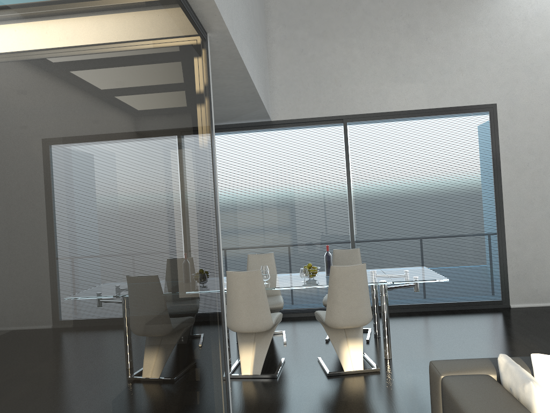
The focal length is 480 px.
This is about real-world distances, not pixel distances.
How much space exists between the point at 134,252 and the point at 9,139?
739 millimetres

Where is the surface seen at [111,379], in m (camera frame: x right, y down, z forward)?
(-0.50, 0.53, 1.46)

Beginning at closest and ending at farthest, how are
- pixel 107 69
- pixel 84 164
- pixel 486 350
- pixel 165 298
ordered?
pixel 84 164 < pixel 107 69 < pixel 165 298 < pixel 486 350

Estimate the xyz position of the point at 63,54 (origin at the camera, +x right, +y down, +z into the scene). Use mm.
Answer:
(-574, -413, 1293)

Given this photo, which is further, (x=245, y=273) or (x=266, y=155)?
(x=266, y=155)

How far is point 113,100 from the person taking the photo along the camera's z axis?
63.1 inches

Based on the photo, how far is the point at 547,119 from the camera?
626 centimetres

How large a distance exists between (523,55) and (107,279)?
21.4 feet

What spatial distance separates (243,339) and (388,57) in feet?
13.8

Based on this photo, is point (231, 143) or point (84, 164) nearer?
point (84, 164)

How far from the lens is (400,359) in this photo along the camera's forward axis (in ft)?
14.7

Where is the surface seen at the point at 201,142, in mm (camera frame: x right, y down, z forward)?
(-444, -386, 2888)

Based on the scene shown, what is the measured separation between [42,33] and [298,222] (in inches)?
214

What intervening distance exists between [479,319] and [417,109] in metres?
2.80

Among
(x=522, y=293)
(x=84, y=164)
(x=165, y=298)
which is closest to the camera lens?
(x=84, y=164)

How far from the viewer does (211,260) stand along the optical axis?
9.73 ft

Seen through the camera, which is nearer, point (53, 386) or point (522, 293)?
point (53, 386)

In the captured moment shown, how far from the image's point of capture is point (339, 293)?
13.6 feet

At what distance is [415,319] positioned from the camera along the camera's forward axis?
19.6 feet

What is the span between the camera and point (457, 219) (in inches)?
250

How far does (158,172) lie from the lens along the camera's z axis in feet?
6.68

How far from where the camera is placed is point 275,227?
656 cm

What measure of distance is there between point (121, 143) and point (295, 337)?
13.9 ft
